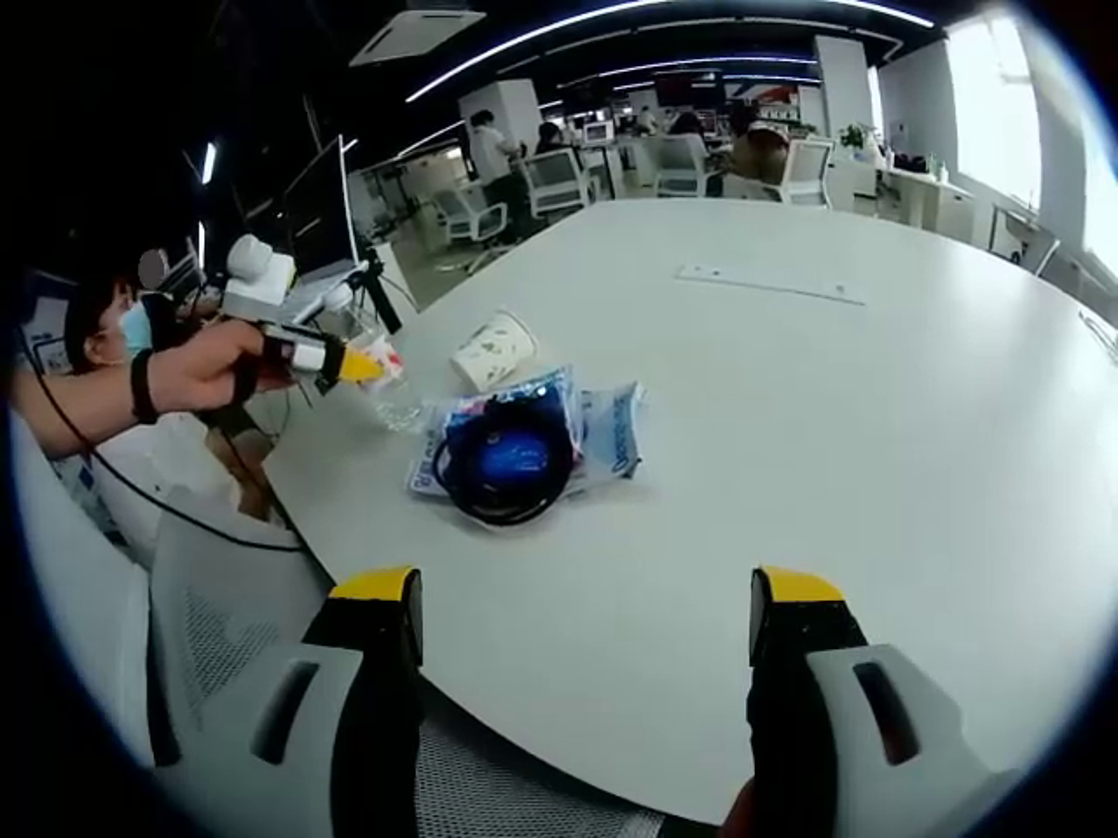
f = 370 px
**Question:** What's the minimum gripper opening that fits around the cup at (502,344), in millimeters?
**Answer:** 57 mm

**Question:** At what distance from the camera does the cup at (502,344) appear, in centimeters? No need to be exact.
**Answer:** 38 cm

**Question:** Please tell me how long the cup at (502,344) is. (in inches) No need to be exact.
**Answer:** 3 in

